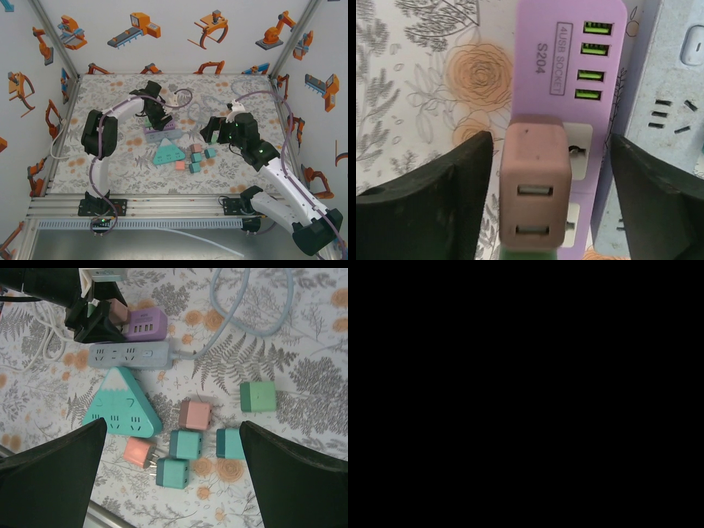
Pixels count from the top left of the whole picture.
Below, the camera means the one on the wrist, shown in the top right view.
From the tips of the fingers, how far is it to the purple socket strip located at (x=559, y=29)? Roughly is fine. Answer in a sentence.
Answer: The distance separating the purple socket strip located at (x=559, y=29) from the fingertips is 6 cm.
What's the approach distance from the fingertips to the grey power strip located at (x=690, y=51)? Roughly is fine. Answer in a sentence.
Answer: The remaining forward travel before the fingers are even with the grey power strip located at (x=690, y=51) is 2 cm.
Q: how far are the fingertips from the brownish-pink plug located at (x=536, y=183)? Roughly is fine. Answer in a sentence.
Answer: Measured at the fingertips, my distance to the brownish-pink plug located at (x=536, y=183) is 5 cm.
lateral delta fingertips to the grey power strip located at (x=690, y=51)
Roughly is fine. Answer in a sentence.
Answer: The left-right offset of the grey power strip located at (x=690, y=51) with respect to the end effector is 6 cm to the right.
